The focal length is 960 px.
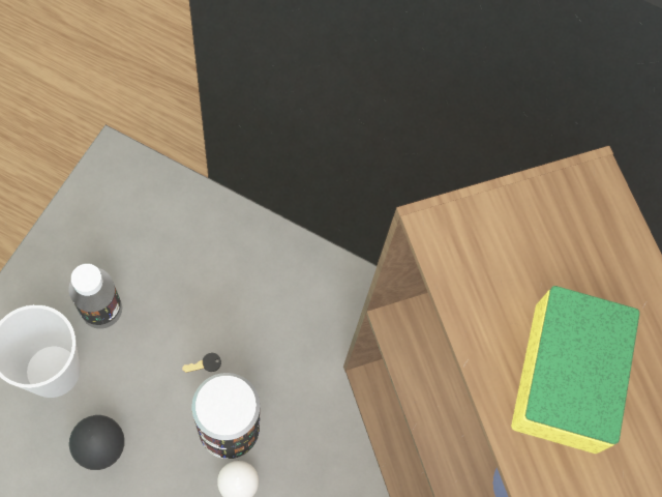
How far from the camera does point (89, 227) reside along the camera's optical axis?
111.6 cm

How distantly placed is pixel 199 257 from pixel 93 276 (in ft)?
0.519

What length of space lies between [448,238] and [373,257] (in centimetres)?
102.7

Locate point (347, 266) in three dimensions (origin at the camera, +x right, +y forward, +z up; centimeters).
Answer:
(1.9, 112.1, -2.1)

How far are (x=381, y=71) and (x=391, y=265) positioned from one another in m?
0.471

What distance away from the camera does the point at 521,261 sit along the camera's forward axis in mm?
658

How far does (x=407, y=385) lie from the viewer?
2.771ft

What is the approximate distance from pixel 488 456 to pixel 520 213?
255 mm

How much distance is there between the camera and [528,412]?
0.581m

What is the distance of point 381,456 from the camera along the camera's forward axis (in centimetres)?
103.8

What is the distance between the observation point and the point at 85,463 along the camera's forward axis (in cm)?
97.8

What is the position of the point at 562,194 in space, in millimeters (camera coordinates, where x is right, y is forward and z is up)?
(163, 679, 38)

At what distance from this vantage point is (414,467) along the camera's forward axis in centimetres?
103.6

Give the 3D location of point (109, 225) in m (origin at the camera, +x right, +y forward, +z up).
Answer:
(-0.259, 1.118, 0.027)

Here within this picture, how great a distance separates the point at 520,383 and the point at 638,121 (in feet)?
1.619

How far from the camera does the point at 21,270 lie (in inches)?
42.94

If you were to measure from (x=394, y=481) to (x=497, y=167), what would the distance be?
1.416 ft

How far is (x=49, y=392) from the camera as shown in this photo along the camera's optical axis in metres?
1.000
